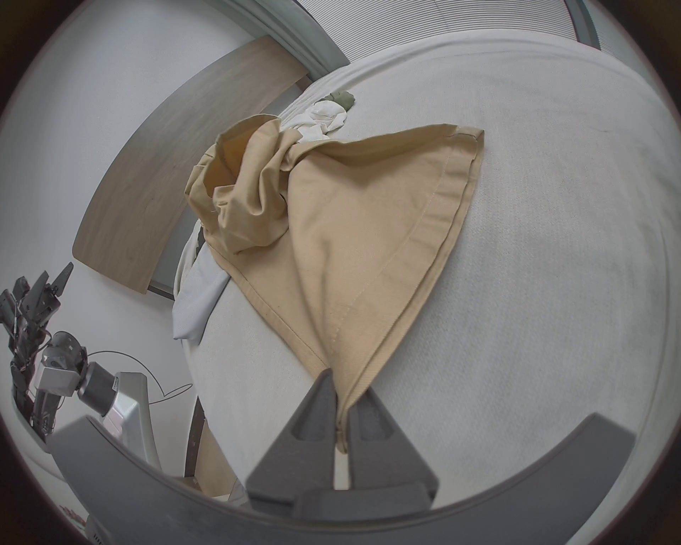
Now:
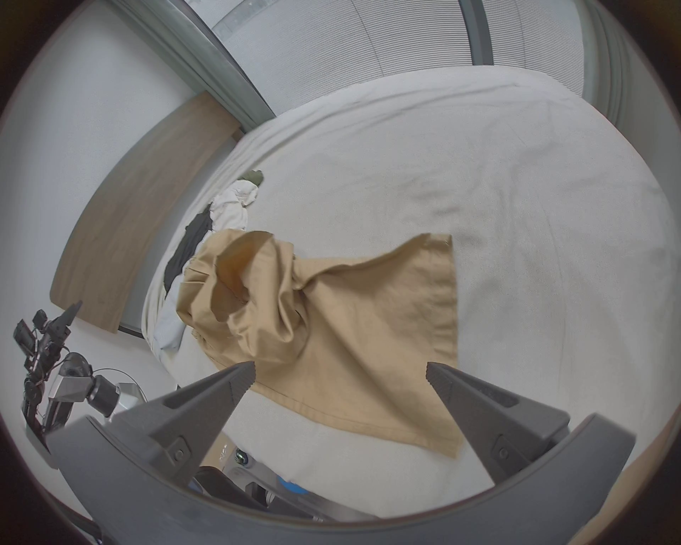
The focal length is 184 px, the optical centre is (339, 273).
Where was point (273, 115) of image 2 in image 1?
[349, 62]
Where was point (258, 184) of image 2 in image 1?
[347, 108]
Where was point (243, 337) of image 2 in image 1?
moved
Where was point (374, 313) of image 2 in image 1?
moved
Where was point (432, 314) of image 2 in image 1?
moved
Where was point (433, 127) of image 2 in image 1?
out of view
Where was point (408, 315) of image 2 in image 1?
moved
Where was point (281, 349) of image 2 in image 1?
moved
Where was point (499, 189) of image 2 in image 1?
out of view
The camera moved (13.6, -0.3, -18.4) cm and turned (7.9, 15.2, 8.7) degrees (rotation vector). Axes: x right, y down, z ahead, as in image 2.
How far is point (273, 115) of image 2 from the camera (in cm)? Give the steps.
In image 1: (349, 62)
Lens distortion: too large to triangulate
Depth ≈ 97.2 cm
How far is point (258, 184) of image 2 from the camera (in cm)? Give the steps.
In image 1: (347, 108)
Lens distortion: too large to triangulate
Depth ≈ 49.5 cm
